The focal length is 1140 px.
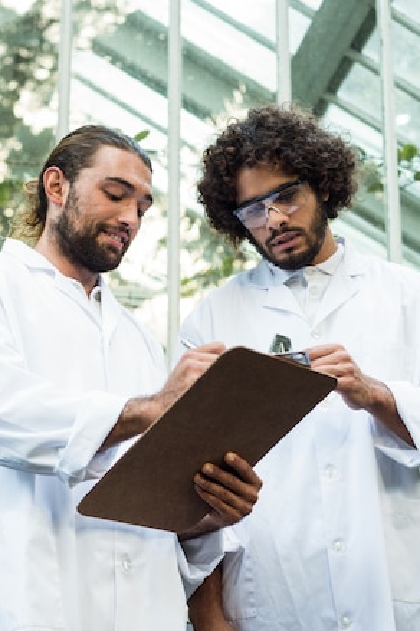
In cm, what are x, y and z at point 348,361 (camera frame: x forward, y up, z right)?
(230, -9, 28)

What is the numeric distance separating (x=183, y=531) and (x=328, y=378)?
0.46m

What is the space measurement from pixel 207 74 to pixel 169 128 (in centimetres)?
28

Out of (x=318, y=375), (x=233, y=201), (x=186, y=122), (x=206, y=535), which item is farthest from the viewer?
(x=186, y=122)

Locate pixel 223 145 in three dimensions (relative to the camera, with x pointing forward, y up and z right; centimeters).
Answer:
(291, 43, 3)

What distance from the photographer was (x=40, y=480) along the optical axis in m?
2.13

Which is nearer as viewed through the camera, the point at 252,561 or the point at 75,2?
the point at 252,561

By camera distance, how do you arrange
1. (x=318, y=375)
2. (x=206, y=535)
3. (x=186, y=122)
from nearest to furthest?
1. (x=318, y=375)
2. (x=206, y=535)
3. (x=186, y=122)

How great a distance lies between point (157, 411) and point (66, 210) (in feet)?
2.37

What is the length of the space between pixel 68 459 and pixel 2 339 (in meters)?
0.29

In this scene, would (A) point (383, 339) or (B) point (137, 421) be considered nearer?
(B) point (137, 421)

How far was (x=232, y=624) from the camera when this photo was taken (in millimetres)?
2489

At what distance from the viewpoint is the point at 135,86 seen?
4344 millimetres

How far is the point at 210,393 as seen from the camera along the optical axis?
6.37 feet

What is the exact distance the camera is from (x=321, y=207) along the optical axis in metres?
2.83

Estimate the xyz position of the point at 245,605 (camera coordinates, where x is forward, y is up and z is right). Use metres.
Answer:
(2.47, -0.63, 0.08)

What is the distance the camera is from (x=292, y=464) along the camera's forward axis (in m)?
2.52

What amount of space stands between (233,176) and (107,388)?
0.78 meters

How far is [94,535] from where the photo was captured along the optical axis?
216 centimetres

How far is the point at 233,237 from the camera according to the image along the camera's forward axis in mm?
3043

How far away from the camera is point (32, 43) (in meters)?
4.31

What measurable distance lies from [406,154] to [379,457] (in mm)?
2235

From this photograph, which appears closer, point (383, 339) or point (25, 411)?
point (25, 411)
